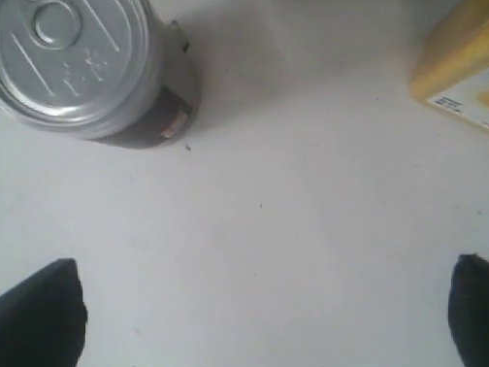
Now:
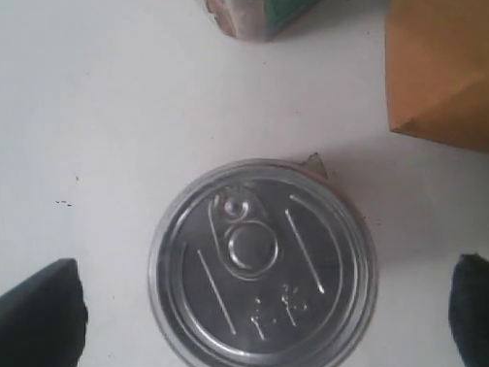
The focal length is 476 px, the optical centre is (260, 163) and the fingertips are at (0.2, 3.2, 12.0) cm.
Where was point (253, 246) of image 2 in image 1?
[55, 22]
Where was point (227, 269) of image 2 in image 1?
[38, 45]
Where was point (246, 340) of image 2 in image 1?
[63, 98]
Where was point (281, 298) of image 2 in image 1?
[85, 60]
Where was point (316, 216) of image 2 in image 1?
out of view
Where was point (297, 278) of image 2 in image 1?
[96, 44]
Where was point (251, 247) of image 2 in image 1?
[54, 23]
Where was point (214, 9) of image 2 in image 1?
out of view
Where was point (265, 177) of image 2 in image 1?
out of view
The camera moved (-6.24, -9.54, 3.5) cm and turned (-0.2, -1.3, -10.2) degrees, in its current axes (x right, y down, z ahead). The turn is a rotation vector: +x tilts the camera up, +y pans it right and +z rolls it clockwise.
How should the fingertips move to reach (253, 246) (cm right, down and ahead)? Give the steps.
Same point in image 1: (55, 22)
Lens distortion: small
Corrected for the turn = (55, 22) rotated by (0.2, 1.3, 10.2) degrees = (95, -11)
Shift in y = -11 - 246 = -257 px
Pixels from centre = -11 - 163 = -174 px
Depth = (focal length × move down - pixels from centre × move ahead) / shift = (476 × (-9.54) - (-174) × 3.5) / (-257) = (-4541.04 - (-609)) / (-257) = -3932.04 / (-257) = 15.3 cm
Right of the camera = (x - centre x) × depth / focal length = (253 - 260) × 15.3 / 476 = -0.2 cm
Down from the camera = (y - centre y) × depth / focal length = (246 - 163) × 15.3 / 476 = 2.7 cm
Offset = (right, down, depth) - fingertips = (-0.2, 2.7, 15.3) - (0.2, 3.2, 12.0) = (-0.4, -0.5, 3.3) cm
Is that point where the fingertips would close? no
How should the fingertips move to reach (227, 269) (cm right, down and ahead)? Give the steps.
Same point in image 1: (38, 45)
Lens distortion: small
Corrected for the turn = (38, 45) rotated by (0.2, 1.3, 10.2) degrees = (75, 8)
Shift in y = 8 - 269 = -261 px
Pixels from centre = 8 - 163 = -155 px
Depth = (focal length × move down - pixels from centre × move ahead) / shift = (476 × (-9.54) - (-155) × 3.5) / (-261) = (-4541.04 - (-542.5)) / (-261) = -3998.54 / (-261) = 15.3 cm
Right of the camera = (x - centre x) × depth / focal length = (227 - 260) × 15.3 / 476 = -1.1 cm
Down from the camera = (y - centre y) × depth / focal length = (269 - 163) × 15.3 / 476 = 3.4 cm
Offset = (right, down, depth) - fingertips = (-1.1, 3.4, 15.3) - (0.2, 3.2, 12.0) = (-1.3, 0.2, 3.3) cm
Is that point where the fingertips would close? no
